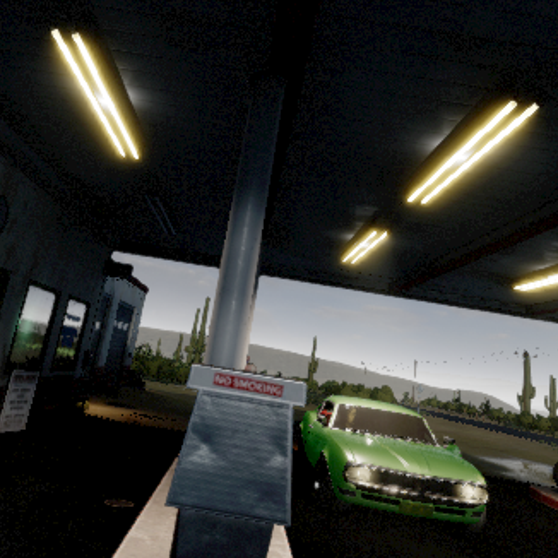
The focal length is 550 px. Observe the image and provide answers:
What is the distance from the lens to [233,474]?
302cm

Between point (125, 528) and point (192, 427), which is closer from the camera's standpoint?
point (192, 427)

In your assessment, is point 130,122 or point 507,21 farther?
point 130,122

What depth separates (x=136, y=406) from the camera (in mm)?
17375

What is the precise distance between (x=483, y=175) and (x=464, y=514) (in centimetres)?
421

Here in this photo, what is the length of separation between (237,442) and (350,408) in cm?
660

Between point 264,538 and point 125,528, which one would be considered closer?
point 264,538

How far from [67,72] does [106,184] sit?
4.00m

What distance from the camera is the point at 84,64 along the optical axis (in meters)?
4.79

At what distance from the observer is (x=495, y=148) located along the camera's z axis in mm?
5681

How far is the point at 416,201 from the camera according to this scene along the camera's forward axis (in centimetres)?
774

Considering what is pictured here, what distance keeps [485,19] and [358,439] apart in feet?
20.4

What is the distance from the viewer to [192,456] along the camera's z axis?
3013mm

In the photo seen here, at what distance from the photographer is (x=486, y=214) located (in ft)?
25.9

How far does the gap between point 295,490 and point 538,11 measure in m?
7.73

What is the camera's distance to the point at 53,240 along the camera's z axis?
10014mm

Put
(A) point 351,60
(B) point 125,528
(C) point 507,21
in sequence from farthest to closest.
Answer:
(B) point 125,528 → (A) point 351,60 → (C) point 507,21

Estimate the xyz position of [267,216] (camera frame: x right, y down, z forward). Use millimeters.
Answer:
(-194, -1068, 8958)

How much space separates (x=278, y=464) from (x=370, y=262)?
31.7ft

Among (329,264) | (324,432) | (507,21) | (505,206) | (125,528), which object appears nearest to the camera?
(507,21)

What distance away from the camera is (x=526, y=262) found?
10330 mm

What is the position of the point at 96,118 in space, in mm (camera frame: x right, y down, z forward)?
(-2224, -1960, 6358)

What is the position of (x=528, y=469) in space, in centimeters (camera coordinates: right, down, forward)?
(754, 563, 1816)
